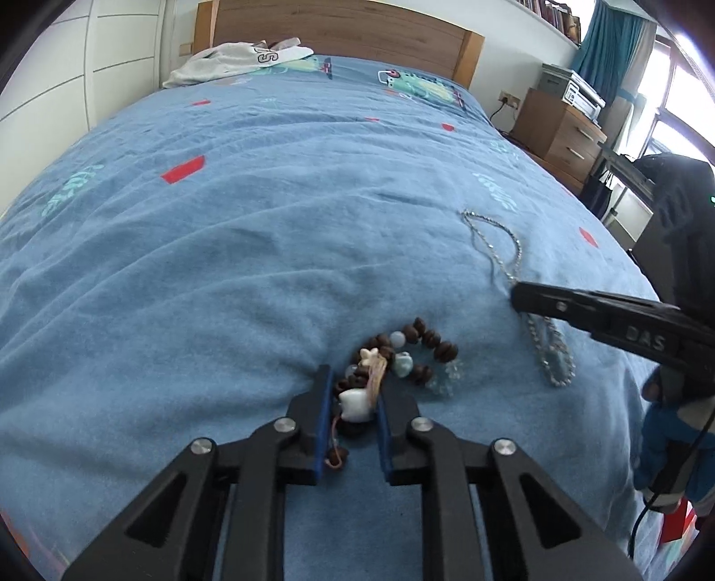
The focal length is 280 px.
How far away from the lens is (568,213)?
1.159 feet

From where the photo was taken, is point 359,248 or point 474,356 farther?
point 359,248

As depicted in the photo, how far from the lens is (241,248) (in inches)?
5.44

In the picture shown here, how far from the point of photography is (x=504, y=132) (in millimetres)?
1380

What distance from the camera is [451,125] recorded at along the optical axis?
0.53m

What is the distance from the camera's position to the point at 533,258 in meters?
0.20

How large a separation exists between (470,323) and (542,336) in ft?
0.19

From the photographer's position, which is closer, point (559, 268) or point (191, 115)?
point (559, 268)

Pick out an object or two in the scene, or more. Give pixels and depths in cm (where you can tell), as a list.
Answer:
- crumpled white garment (233, 62)
- wooden nightstand (558, 133): 101.0 cm
- beaded bracelet (402, 357)
- headboard (339, 27)

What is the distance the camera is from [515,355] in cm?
13.1

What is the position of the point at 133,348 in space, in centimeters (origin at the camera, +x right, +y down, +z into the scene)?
(-9.9, 2.1, 9.2)

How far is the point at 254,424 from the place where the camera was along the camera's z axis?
8.9 cm

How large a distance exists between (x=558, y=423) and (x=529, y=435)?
0.082 feet

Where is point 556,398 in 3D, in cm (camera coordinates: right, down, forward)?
(11.5, 5.5, 11.7)

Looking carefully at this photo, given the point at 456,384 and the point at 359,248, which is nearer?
the point at 456,384

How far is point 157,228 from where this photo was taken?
133mm

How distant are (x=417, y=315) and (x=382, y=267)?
0.03 metres

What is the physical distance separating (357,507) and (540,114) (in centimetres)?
194.7
